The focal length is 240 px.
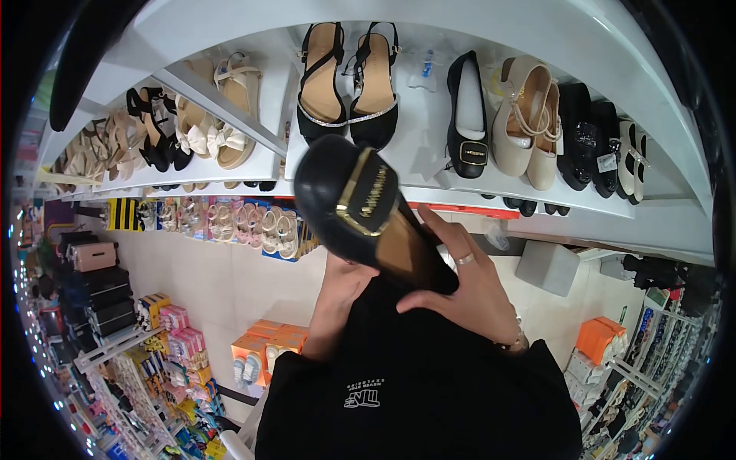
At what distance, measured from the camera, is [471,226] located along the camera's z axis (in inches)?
55.77

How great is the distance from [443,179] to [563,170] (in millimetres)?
301

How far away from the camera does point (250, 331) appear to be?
1339 mm

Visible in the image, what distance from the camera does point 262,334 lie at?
4.360ft

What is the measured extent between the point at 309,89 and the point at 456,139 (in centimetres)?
26.4

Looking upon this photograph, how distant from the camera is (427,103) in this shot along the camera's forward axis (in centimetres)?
41.1

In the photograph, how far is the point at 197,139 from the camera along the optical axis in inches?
13.73

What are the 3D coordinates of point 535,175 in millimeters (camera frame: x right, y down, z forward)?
(322, -102, 373)

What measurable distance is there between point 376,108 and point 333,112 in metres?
0.076

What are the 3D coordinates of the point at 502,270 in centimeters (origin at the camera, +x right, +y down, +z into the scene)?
(88.6, 28.9, 138.8)

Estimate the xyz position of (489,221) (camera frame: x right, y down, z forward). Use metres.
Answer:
(0.765, -0.039, 1.389)

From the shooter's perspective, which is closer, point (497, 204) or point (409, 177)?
point (409, 177)

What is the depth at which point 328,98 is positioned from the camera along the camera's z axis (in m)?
0.352

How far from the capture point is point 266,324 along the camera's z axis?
4.813 feet

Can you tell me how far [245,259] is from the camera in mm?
1540

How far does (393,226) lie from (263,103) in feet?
1.316

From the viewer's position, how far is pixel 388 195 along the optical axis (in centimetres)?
15.5

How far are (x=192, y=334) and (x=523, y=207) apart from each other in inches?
95.28

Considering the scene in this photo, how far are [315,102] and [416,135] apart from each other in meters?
0.193
